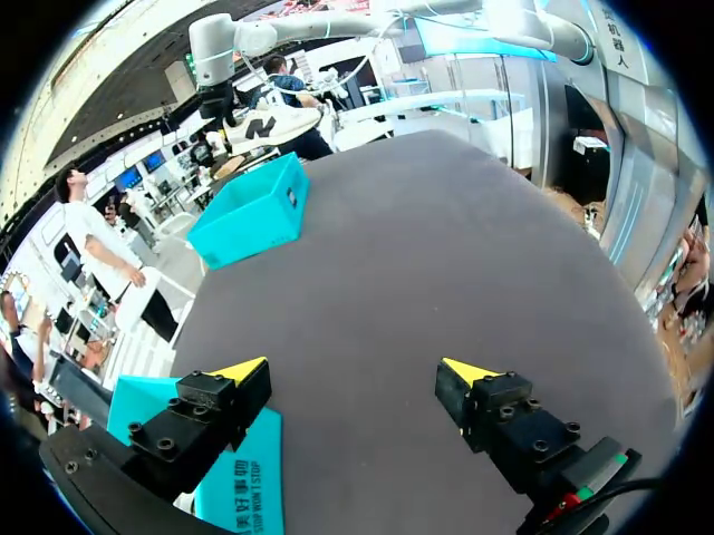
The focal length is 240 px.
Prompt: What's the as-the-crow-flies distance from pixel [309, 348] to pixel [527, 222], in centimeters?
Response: 48.4 cm.

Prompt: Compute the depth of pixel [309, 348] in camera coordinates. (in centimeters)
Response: 35.1 cm.

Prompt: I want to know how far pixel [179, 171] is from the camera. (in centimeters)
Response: 450.5 cm.

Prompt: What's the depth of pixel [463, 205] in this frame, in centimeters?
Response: 47.9 cm.

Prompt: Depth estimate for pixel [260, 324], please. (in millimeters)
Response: 415 mm.

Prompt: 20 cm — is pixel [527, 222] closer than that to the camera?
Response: No.

